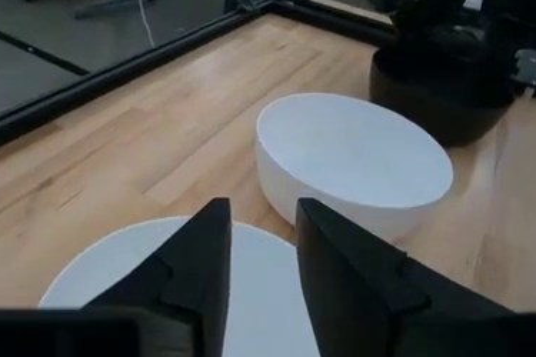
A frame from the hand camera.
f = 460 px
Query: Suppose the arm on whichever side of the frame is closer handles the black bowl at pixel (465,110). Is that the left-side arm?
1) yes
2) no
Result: 2) no
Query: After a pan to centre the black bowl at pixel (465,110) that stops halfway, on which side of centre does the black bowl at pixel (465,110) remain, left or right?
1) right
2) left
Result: 1) right
